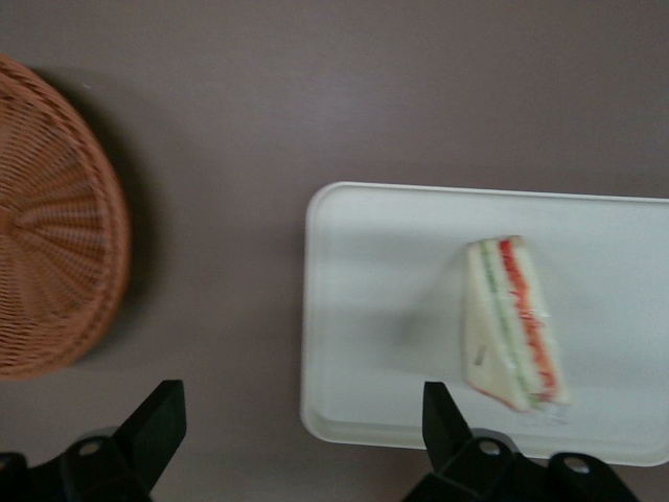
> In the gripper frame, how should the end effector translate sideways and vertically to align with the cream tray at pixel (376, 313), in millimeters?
52 millimeters right, 41 millimeters down.
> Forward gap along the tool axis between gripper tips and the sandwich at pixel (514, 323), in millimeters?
150 millimeters.
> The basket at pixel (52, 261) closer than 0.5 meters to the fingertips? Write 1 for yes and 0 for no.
1
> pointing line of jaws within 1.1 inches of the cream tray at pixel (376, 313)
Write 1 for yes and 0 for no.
0
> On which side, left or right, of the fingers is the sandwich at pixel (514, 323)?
Right.
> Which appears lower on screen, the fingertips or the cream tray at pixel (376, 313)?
The fingertips.
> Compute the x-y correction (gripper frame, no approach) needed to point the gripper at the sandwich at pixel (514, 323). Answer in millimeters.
152 millimeters right, 25 millimeters down.
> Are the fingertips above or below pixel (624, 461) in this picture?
Above.
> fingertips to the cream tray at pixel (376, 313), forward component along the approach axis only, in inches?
9.0 inches.
